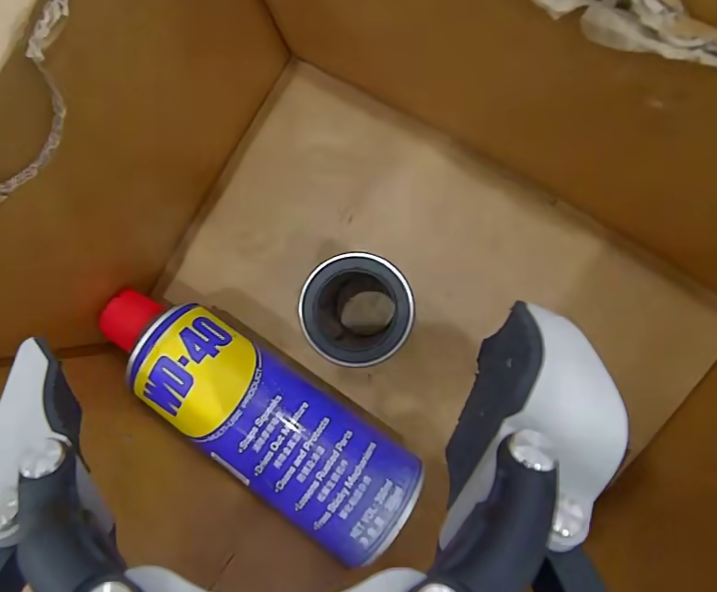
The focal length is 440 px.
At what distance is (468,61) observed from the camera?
0.569ft

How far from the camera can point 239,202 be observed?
270mm

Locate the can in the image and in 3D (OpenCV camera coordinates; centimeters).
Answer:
[274, 435], at (-4.1, 6.7, 20.4)

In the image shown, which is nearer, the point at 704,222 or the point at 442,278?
the point at 704,222

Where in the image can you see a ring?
[355, 310]

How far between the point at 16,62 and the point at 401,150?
18.8 cm

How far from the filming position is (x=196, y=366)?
0.683ft

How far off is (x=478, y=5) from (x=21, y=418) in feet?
0.55

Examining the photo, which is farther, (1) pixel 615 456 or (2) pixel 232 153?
(2) pixel 232 153

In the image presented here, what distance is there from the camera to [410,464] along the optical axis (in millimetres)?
217

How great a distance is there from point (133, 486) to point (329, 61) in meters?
0.24

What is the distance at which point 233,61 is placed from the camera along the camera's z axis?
0.719ft

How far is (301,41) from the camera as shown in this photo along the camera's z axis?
240 millimetres

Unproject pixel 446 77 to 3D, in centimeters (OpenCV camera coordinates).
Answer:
(3.6, -9.2, 19.5)

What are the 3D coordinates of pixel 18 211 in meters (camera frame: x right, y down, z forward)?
(-0.132, -0.033, 0.153)

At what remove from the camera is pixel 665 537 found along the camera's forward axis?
191 mm

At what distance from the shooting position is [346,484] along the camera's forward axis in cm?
20.0

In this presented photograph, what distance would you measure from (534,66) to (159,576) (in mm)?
175

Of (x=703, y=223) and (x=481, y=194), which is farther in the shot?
(x=481, y=194)
